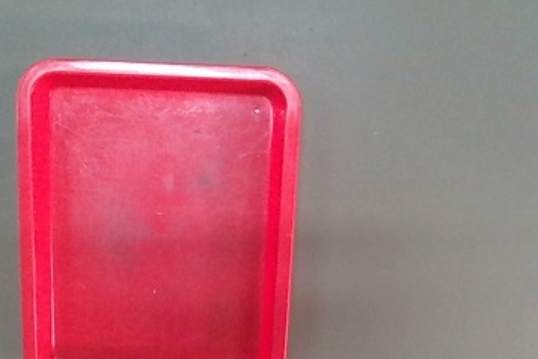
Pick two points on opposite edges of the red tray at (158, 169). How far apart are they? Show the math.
True span: about 26.1 cm
Edges: (22, 226), (291, 234)
Span in pixels = sqrt((291 - 22)^2 + (234 - 226)^2) = 269 px
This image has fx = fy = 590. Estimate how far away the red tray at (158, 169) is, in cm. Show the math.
Distance from the camera = focal length * true span / span in pixels = 590 * 26.1 / 269 = 57.2 cm
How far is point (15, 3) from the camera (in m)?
0.55
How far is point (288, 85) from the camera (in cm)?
54.2
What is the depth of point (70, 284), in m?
0.60
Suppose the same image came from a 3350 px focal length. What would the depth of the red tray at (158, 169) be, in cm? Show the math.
Distance from the camera = focal length * true span / span in pixels = 3350 * 26.1 / 269 = 325.0 cm
